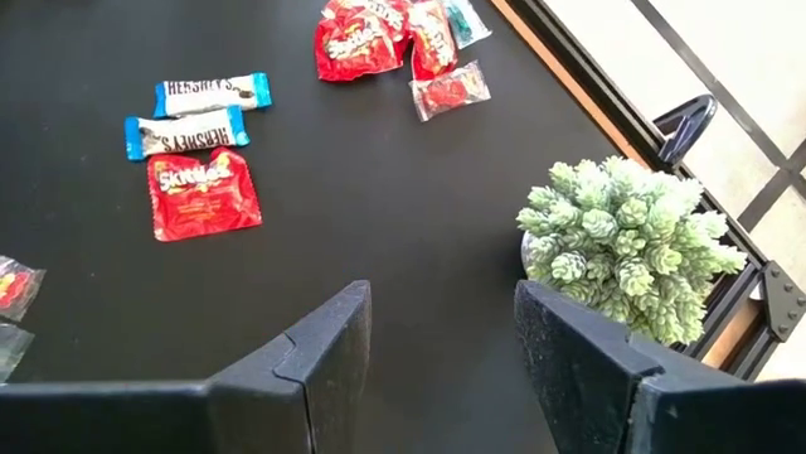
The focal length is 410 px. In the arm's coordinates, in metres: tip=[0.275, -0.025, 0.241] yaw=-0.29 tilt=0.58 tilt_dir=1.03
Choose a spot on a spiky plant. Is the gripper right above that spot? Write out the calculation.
Spiky plant: at (626, 246)
Going straight down, the gripper lands at: (377, 305)
Gap right in the picture ≈ 0.158 m
Gap up in the picture ≈ 0.039 m
Picture right, in the arm's axes = (cos(yaw), sin(yaw)) = (cos(-0.29), sin(-0.29)) = (0.958, -0.286)
Picture up, in the arm's axes = (-sin(yaw), cos(yaw)) = (0.286, 0.958)
Move = gap right * picture right + gap up * picture up = 0.158 * (0.958, -0.286) + 0.039 * (0.286, 0.958) = (0.163, -0.008) m
Goal = tip + move = (0.275, -0.025) + (0.163, -0.008) = (0.438, -0.033) m
Length of the move = sqrt(0.163^2 + (-0.008)^2) = 0.163 m
Lined up (within 0.02 m)? 0.163 >= 0.02, so no
